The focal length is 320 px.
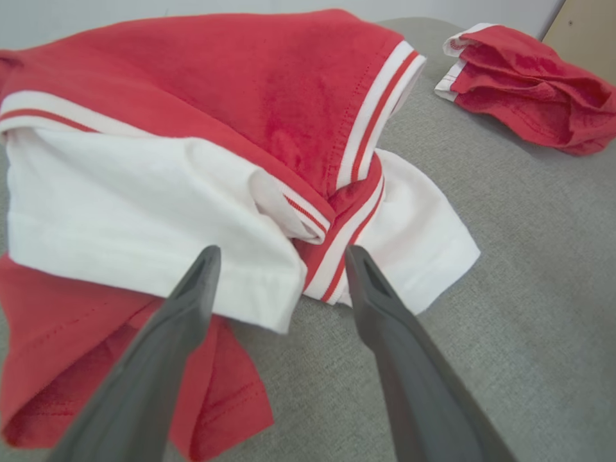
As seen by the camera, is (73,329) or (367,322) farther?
(73,329)

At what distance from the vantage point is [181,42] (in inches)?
5.27

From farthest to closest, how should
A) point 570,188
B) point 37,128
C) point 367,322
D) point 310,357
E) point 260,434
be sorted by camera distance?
point 570,188, point 310,357, point 260,434, point 37,128, point 367,322

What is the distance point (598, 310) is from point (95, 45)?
0.314 metres

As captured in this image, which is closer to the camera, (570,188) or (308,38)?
(308,38)

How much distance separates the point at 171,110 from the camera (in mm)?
126

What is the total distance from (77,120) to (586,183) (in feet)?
1.202

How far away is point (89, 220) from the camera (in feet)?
0.344

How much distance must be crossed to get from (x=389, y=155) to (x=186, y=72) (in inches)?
5.58

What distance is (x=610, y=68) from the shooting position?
910 mm

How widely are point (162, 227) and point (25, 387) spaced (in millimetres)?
67

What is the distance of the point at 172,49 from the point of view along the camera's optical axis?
134 millimetres

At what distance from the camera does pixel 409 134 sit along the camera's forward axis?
0.270 metres

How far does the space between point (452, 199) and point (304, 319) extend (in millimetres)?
141

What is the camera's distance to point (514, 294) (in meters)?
0.193

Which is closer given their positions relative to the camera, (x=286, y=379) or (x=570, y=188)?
(x=286, y=379)

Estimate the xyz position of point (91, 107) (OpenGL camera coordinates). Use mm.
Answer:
(-84, 48, -111)

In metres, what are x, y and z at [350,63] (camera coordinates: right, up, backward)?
(0.019, 0.076, -0.142)

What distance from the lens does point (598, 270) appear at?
22.1 cm

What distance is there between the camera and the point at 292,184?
5.29 inches

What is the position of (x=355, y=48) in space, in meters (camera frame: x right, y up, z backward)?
(0.022, 0.084, -0.142)

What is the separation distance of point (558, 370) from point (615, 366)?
0.038 m

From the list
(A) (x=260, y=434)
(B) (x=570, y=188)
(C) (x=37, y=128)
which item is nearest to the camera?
(C) (x=37, y=128)
